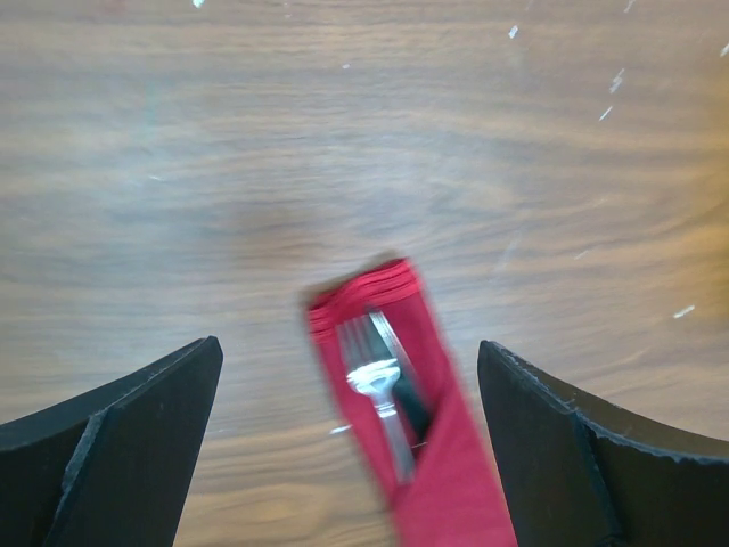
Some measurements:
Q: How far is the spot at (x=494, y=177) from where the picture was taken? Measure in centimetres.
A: 29.4 centimetres
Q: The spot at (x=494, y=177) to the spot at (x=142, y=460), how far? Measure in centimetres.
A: 25.9 centimetres
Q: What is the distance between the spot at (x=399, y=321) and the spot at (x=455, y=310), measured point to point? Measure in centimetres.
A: 4.5 centimetres
